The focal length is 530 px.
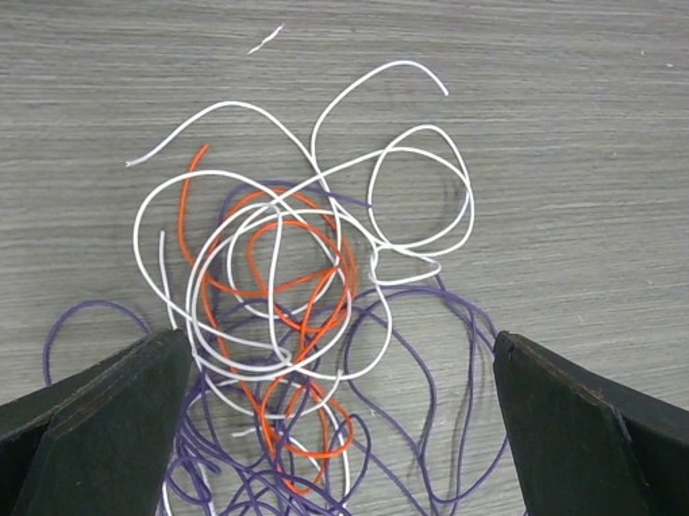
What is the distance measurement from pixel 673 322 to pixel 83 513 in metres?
0.34

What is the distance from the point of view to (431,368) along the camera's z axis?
11.17 inches

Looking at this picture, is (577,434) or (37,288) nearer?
(577,434)

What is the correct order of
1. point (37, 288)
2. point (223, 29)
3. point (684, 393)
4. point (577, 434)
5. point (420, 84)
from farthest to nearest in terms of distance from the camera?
point (684, 393) > point (420, 84) > point (223, 29) > point (37, 288) > point (577, 434)

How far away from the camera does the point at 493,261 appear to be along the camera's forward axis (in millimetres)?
298

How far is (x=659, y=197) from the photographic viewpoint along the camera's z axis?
329 mm

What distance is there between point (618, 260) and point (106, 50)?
0.30 m

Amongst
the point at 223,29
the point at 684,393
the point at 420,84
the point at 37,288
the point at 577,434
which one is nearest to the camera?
the point at 577,434

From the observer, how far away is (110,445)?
3.90 inches

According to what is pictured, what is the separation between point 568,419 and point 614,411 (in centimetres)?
1.5

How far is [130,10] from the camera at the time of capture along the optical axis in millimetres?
265

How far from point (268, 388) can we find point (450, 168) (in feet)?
0.51

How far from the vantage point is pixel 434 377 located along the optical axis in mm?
284

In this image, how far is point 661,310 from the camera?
1.054 ft

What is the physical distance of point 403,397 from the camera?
279mm

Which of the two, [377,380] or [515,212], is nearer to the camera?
[377,380]

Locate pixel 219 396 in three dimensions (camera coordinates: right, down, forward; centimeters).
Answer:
(-6.1, 6.8, 25.8)

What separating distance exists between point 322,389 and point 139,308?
0.10m

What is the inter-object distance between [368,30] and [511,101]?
0.09 m

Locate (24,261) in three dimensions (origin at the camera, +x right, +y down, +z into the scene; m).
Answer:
(-0.147, 0.002, 0.244)

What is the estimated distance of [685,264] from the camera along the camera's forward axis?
0.33 meters

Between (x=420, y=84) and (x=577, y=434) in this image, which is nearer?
(x=577, y=434)

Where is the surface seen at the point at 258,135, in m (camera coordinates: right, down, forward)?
(-0.044, -0.062, 0.274)
